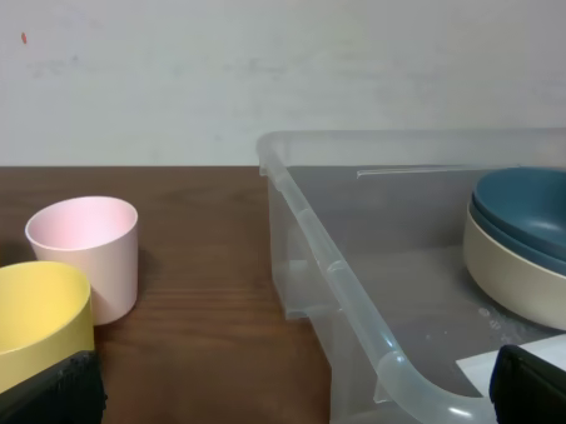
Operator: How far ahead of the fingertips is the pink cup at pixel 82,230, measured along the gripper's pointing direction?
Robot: about 22.9 cm
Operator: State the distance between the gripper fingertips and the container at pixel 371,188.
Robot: about 30.2 cm
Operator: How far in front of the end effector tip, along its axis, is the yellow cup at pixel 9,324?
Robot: about 13.4 cm
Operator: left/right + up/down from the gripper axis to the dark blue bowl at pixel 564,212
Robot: right by 27.1 cm, down by 9.1 cm
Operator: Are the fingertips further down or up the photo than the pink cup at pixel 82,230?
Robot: down
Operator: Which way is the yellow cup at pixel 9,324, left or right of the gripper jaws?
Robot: left
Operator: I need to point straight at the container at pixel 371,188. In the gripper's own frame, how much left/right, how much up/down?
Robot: right by 7.6 cm, down by 6.3 cm
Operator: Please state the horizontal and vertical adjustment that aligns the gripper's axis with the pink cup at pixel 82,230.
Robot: left by 17.2 cm, down by 7.9 cm
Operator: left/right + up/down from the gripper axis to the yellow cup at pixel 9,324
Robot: left by 18.1 cm, down by 9.9 cm
